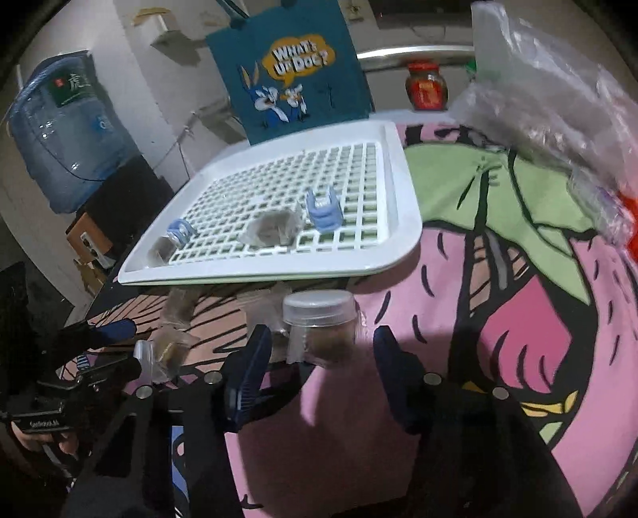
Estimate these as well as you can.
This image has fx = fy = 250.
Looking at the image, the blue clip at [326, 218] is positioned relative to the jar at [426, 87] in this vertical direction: down.
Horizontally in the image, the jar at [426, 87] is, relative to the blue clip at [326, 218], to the right.
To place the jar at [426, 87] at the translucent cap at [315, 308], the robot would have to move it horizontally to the left in the image.
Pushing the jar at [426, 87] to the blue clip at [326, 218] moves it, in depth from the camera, closer
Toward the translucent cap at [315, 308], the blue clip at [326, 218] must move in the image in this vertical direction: down.
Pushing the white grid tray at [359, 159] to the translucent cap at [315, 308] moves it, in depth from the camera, closer
